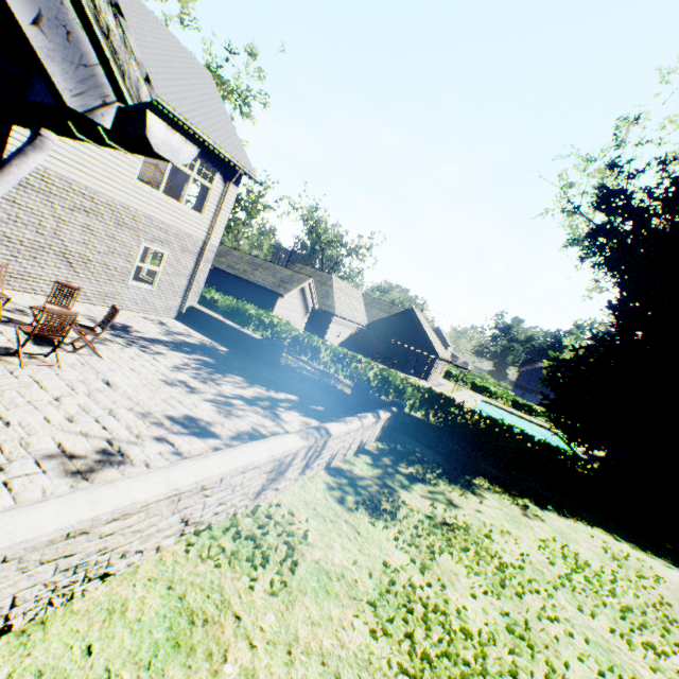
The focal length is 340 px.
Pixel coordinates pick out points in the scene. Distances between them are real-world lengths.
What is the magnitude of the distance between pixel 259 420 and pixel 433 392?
1325 centimetres

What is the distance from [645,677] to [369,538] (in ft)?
13.1

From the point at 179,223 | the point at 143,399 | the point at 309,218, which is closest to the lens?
the point at 143,399

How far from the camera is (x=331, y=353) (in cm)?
2238

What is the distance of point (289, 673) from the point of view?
2.78 m

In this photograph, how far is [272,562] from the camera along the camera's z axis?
383 centimetres

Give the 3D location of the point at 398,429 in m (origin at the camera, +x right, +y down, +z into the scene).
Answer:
(1.99, 3.04, 11.50)

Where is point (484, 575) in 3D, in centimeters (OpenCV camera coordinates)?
(228, 372, 535)

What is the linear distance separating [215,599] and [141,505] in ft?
3.75

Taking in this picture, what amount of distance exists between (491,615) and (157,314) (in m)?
13.8

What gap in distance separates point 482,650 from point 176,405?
5985mm

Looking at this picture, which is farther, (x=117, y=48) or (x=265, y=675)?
(x=265, y=675)

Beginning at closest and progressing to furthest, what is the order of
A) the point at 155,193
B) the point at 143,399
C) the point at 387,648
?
the point at 387,648 < the point at 143,399 < the point at 155,193

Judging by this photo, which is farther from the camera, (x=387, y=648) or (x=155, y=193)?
(x=155, y=193)

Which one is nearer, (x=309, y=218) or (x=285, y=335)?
(x=285, y=335)

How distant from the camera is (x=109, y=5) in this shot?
127 cm

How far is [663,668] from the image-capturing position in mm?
4738

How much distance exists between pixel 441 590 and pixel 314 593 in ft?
6.64

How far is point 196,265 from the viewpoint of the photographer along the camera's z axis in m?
14.3

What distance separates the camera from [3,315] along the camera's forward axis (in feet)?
24.9

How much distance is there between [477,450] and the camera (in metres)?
17.3

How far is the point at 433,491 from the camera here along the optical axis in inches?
301

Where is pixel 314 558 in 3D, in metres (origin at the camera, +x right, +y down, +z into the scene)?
(-0.31, 2.69, 4.17)
